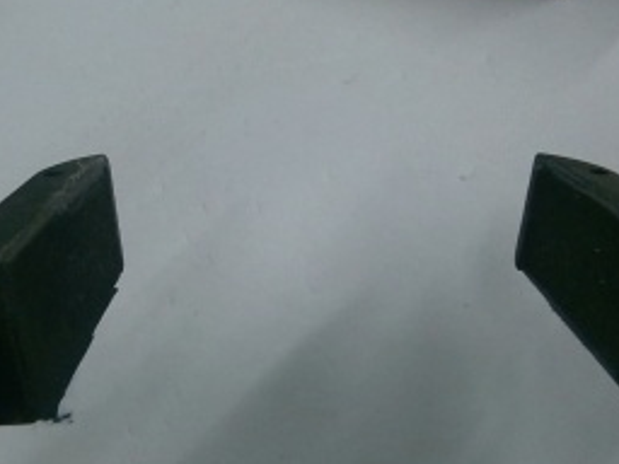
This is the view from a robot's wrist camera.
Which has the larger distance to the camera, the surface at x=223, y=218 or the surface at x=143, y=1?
surface at x=143, y=1

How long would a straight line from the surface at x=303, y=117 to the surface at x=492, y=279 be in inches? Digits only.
3.1

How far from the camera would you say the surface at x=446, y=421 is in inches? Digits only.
4.3

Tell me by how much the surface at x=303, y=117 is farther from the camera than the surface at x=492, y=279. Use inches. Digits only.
1.7

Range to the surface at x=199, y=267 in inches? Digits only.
5.6

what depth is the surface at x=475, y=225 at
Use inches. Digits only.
5.2

